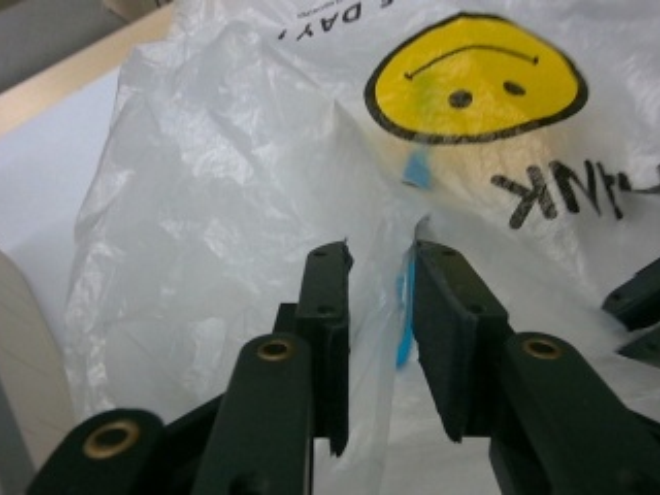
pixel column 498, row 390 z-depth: 0.076 metres.
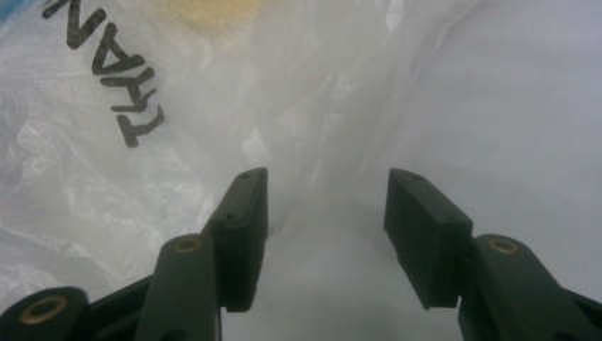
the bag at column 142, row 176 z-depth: 0.152 metres.
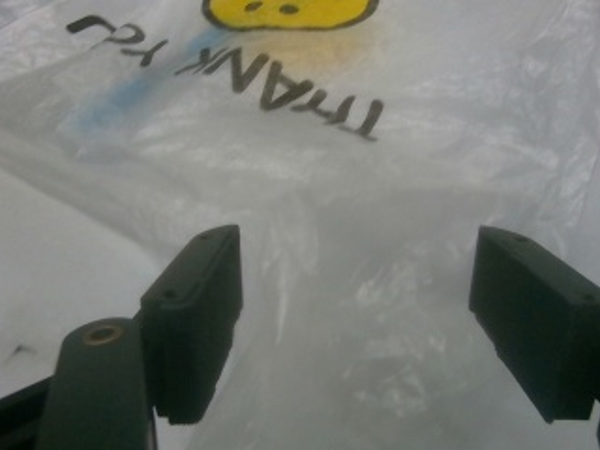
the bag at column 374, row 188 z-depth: 0.188 metres.
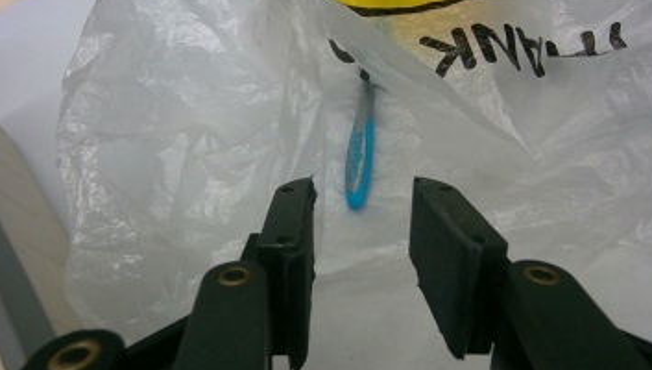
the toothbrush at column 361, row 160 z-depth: 0.199 metres.
